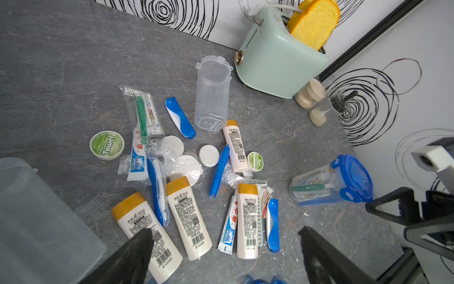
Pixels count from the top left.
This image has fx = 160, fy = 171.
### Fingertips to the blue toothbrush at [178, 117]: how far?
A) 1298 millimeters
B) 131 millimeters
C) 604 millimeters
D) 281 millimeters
D

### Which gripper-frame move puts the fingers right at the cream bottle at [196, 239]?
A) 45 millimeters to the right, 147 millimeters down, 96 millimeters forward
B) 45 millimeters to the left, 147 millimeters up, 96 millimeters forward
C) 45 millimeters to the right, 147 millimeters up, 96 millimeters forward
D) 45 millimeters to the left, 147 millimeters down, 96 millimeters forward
D

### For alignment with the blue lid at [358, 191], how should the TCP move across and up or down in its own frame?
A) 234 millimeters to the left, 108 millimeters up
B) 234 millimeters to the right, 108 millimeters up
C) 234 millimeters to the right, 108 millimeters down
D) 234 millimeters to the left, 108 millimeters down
C

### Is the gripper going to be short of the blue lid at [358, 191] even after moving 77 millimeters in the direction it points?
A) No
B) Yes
B

